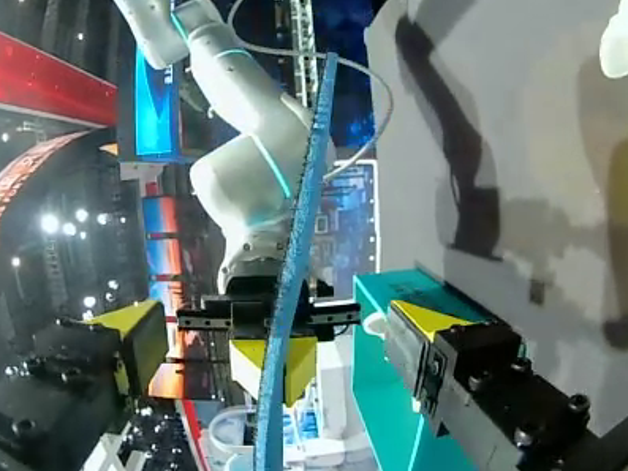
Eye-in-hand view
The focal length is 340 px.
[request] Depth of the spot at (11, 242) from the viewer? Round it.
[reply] 120 in
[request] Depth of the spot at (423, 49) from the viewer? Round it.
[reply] 21 in
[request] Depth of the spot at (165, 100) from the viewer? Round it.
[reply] 87 in
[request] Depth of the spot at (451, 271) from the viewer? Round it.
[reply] 22 in
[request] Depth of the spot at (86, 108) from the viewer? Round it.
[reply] 140 in
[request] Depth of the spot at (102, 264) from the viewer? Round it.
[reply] 199 in
